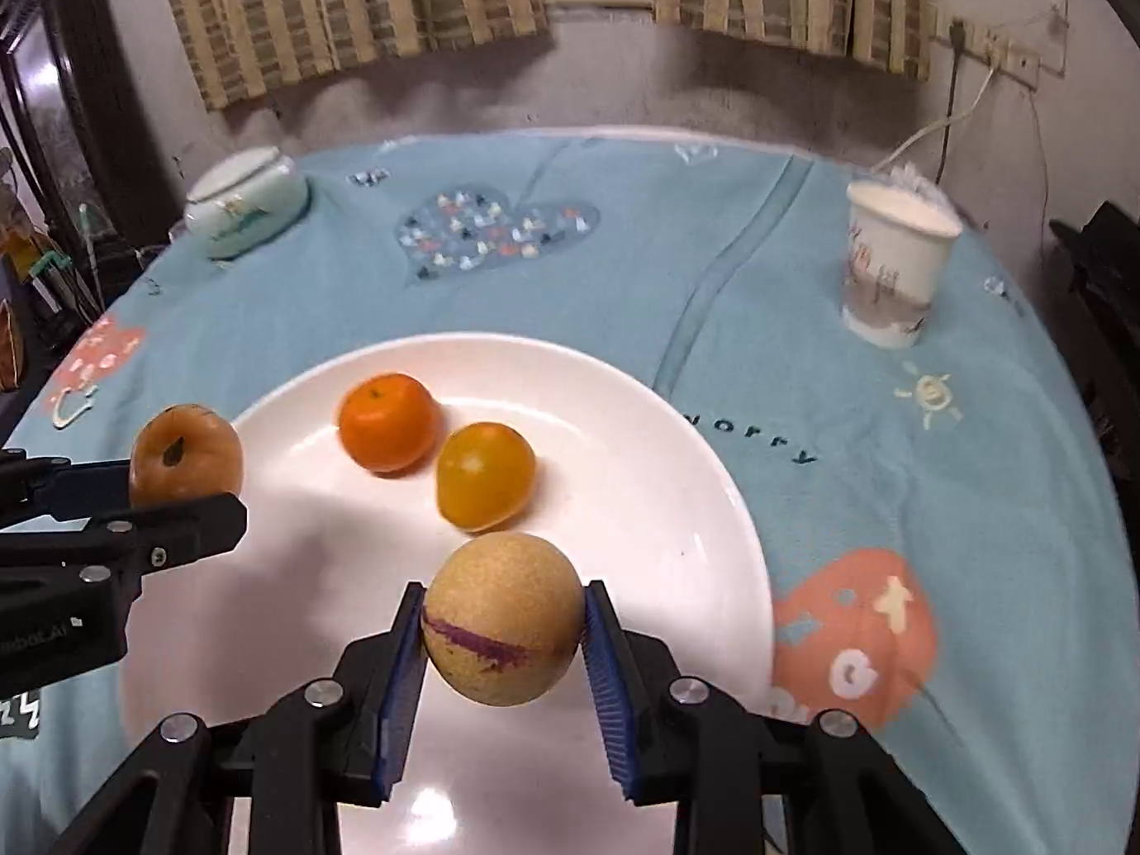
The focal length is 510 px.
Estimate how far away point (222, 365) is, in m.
0.31
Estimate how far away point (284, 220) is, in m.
0.43
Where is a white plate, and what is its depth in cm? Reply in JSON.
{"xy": [508, 843], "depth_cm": 13.2}
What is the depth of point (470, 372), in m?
0.23
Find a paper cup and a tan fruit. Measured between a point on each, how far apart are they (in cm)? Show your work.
Paper cup: pixel (903, 235), depth: about 17.8 cm
Tan fruit: pixel (504, 605), depth: about 10.1 cm
Difference in the image plane: about 24.7 cm
Depth difference = 17.8 - 10.1 = 7.7 cm
Distance = sqrt(difference in the image plane^2 + depth difference^2) = sqrt(24.7^2 + 7.7^2) = 25.9 cm
